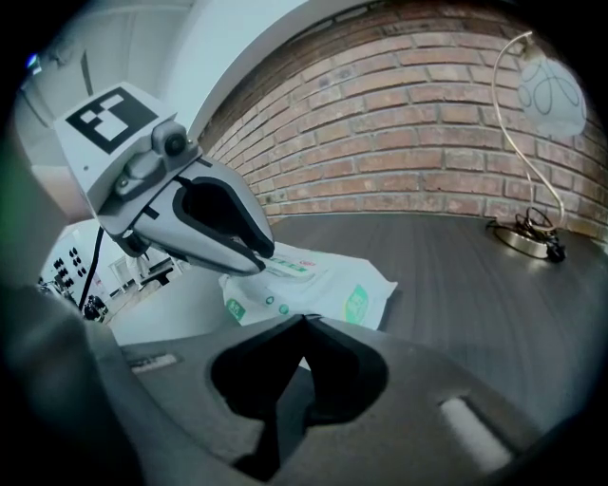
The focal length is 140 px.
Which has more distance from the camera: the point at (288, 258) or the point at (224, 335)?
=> The point at (288, 258)
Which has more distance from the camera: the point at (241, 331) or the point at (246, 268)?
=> The point at (246, 268)
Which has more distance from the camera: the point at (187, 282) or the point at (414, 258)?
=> The point at (187, 282)
